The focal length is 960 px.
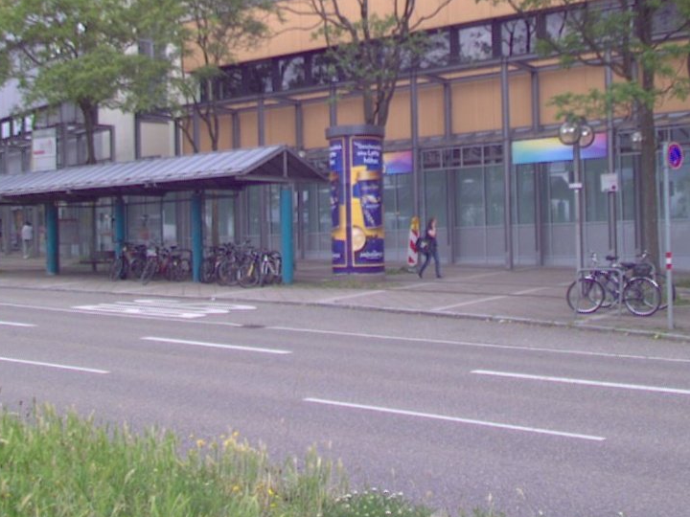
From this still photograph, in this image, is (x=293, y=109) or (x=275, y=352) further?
(x=293, y=109)

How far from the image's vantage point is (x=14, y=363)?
11983 mm

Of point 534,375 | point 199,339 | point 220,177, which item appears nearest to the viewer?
point 534,375

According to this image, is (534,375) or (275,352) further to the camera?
(275,352)

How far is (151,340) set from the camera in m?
15.2

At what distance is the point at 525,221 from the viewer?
3202cm

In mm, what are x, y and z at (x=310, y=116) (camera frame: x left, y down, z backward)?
(1329, -5428, -37098)

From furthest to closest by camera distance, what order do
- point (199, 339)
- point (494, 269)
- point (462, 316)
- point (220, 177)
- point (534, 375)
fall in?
point (494, 269), point (220, 177), point (462, 316), point (199, 339), point (534, 375)

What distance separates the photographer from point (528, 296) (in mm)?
22138

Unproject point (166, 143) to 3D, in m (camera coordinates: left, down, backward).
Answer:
(8.36, -5.29, -44.78)

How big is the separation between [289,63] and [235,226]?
7.77 m

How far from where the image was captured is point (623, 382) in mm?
10674

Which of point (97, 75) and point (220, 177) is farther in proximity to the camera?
point (97, 75)

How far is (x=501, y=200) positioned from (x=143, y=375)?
2327 centimetres

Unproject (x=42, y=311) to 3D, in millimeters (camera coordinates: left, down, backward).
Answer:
(6764, 1137, -21624)

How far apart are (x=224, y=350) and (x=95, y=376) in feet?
10.5

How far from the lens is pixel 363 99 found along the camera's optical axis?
29184 millimetres

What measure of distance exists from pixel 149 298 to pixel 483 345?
12.0m

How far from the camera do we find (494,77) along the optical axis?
32.2 m

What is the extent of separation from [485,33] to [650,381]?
26.6 m

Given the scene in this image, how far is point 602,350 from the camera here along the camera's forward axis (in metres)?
14.0

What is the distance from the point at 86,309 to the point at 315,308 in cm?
529

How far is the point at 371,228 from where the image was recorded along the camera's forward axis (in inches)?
991
